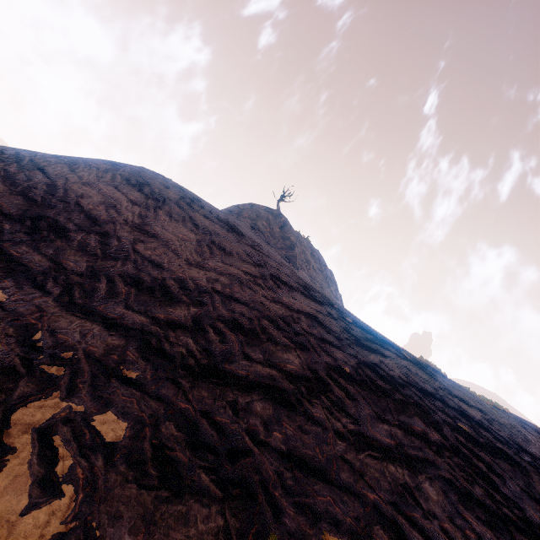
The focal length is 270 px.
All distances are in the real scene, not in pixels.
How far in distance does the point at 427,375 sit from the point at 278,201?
86.3 feet

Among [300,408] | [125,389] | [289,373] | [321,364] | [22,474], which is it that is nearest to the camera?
[22,474]

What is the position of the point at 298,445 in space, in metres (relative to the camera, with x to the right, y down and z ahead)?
(0.44, 2.74, 4.23)

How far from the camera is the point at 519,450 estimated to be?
21.8 ft

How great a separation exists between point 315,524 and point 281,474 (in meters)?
0.65

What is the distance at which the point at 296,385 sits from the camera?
18.5 ft

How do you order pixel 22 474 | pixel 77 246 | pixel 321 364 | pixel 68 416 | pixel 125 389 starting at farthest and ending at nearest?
1. pixel 77 246
2. pixel 321 364
3. pixel 125 389
4. pixel 68 416
5. pixel 22 474

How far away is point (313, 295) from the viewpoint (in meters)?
11.3

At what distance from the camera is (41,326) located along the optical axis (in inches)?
183

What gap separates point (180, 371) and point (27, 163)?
34.9ft

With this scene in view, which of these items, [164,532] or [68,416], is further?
[68,416]

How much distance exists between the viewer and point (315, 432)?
462 cm

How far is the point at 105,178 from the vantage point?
1191cm

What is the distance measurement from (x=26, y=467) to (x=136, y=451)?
1020 mm

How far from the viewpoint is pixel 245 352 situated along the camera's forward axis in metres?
6.10

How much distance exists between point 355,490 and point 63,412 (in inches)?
159

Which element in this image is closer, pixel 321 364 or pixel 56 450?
pixel 56 450

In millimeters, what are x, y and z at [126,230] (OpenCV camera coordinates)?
(-5120, -1396, 9609)

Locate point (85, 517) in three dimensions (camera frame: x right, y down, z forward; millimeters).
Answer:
(-1660, 2230, 2432)

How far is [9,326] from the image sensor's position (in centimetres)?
430

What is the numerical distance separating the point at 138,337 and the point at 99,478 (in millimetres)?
2900

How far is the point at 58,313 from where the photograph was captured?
5.18 meters

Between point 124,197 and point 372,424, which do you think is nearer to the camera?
point 372,424
